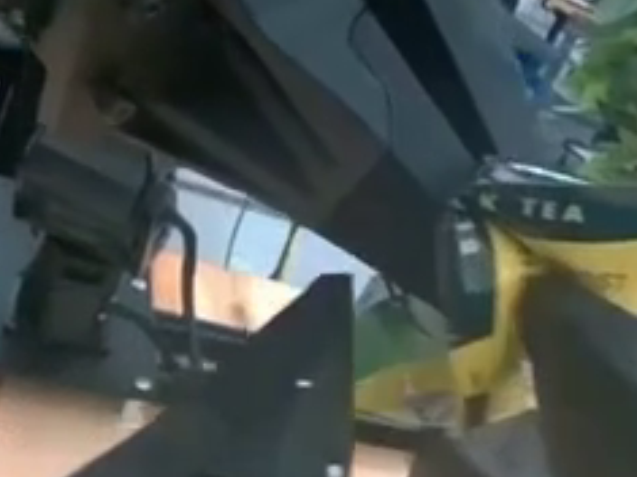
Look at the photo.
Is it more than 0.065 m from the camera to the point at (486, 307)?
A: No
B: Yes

B

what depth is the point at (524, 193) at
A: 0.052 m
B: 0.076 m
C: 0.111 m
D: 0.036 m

C

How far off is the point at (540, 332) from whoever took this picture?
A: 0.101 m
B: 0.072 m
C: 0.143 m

A

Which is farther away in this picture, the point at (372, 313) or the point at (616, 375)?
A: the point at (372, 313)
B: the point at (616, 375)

A

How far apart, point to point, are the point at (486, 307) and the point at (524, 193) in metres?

0.015 m

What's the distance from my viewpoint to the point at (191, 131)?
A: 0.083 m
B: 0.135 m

B

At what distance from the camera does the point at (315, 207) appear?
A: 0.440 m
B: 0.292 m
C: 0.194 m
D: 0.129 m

D

